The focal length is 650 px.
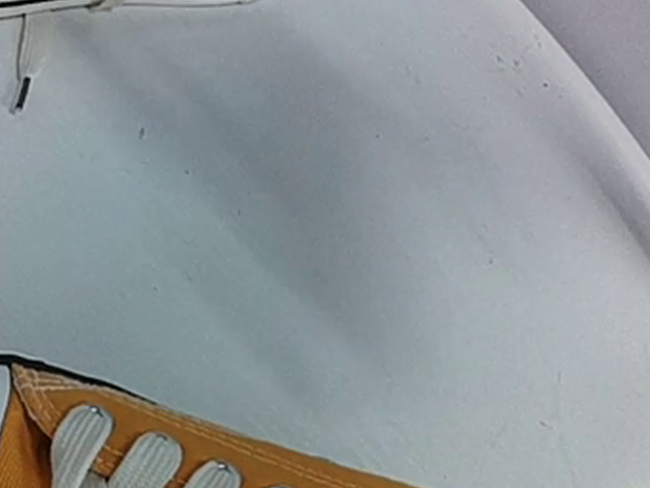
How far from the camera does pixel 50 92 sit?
235mm

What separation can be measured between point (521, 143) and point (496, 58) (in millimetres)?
91

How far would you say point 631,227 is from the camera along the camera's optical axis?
0.50m

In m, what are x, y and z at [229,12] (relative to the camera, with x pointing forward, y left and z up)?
(0.324, 0.047, 0.122)

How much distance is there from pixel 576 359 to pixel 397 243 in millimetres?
140

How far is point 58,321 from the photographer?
0.19 meters

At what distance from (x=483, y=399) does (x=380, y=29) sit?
9.34 inches

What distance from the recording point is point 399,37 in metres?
0.41

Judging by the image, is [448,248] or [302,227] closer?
[302,227]

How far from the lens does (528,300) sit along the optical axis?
1.165 ft

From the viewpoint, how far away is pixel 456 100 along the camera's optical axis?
0.41 m

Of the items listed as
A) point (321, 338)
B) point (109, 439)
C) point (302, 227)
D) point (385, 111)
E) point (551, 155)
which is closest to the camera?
point (109, 439)

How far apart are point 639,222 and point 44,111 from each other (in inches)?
18.61

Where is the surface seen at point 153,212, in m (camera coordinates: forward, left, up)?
(0.237, 0.064, 0.012)

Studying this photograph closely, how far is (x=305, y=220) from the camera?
0.922 feet

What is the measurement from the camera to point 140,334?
20.9cm

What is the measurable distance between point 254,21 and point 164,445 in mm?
251

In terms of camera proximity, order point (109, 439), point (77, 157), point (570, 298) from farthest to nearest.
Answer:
point (570, 298)
point (77, 157)
point (109, 439)

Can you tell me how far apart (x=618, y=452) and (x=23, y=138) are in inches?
13.81

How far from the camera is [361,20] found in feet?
1.30

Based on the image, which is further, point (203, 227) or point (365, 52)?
point (365, 52)

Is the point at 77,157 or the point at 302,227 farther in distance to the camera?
the point at 302,227

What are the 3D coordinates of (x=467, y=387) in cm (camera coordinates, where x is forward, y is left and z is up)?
(29.1, -6.7, -6.5)
